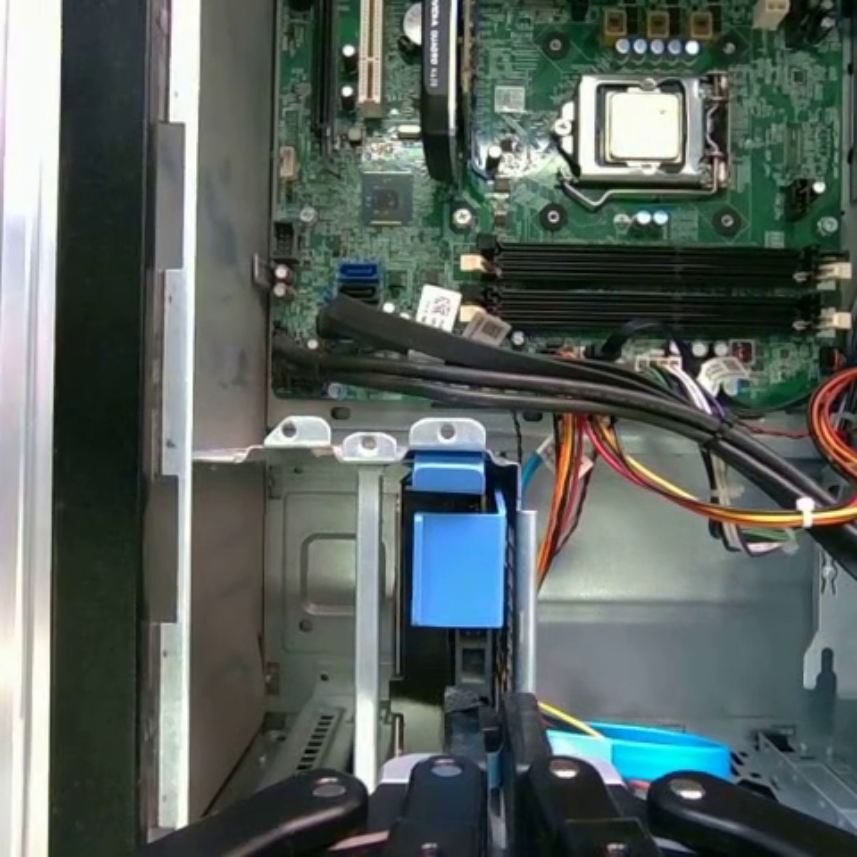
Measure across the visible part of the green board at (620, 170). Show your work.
True size ≈ 23.8 cm
Endpoints: (295, 170), (840, 170)
Size in pixels = 840 − 295 = 545 px
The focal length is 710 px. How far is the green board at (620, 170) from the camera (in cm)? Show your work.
Distance = focal length × true size ÷ size in pixels = 710 × 23.8 ÷ 545 = 31.0 cm
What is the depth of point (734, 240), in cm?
30.5
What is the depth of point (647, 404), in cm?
24.0
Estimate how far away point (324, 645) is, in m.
0.314
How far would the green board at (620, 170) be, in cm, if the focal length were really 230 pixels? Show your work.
Distance = focal length × true size ÷ size in pixels = 230 × 23.8 ÷ 545 = 10.0 cm
